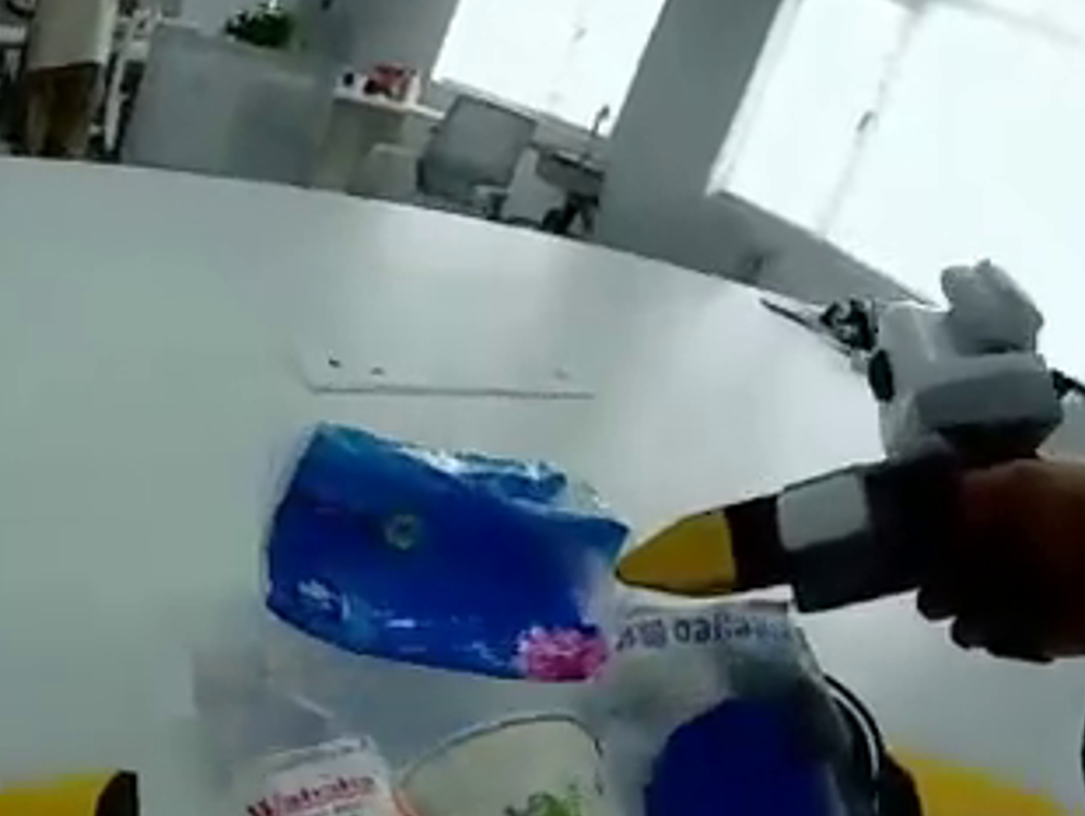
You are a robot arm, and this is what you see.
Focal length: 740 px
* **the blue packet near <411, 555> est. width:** 7.8 cm
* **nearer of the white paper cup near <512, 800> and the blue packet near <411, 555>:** the white paper cup
